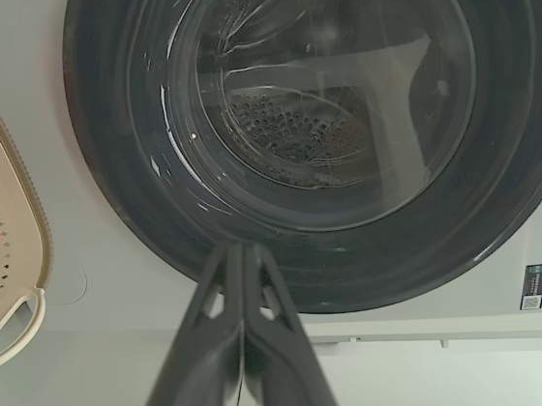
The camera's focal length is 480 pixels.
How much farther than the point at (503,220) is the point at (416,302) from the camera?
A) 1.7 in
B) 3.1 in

B)

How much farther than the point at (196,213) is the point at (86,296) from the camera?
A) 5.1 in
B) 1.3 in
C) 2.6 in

A)

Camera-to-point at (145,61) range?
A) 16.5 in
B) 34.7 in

A)

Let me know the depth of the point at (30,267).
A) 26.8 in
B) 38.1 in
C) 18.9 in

C)

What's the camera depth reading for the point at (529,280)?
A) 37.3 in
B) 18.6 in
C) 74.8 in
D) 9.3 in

B)

